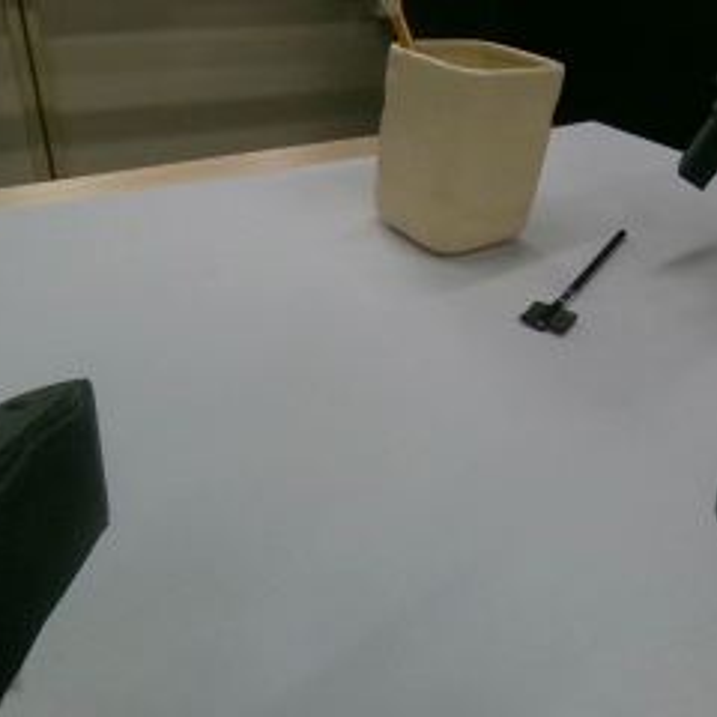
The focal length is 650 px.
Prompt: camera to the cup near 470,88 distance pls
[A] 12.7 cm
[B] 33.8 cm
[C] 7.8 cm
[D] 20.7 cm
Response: [B] 33.8 cm

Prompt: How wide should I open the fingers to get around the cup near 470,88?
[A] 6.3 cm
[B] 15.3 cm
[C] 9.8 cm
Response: [C] 9.8 cm

